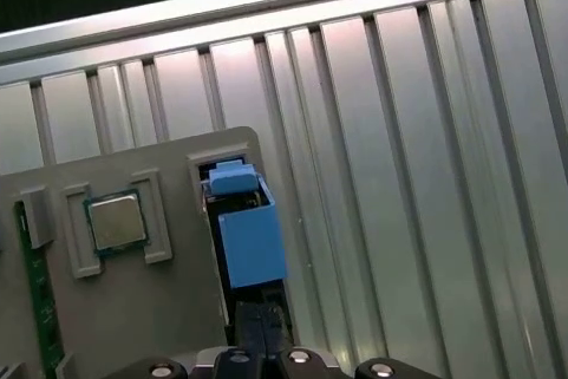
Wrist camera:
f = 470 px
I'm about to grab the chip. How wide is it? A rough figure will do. 3 cm
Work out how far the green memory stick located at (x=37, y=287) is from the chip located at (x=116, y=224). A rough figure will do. 6 cm
